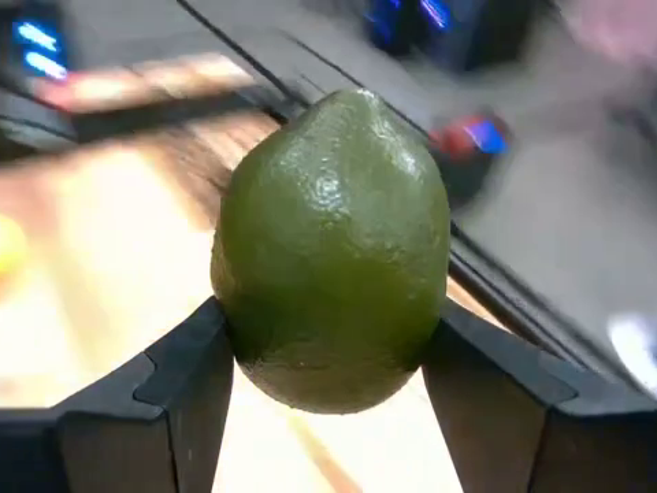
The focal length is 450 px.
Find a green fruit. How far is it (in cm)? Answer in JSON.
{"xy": [331, 247], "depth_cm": 7.4}
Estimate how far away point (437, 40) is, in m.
3.05
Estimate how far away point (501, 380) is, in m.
0.07
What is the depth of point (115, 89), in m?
0.65
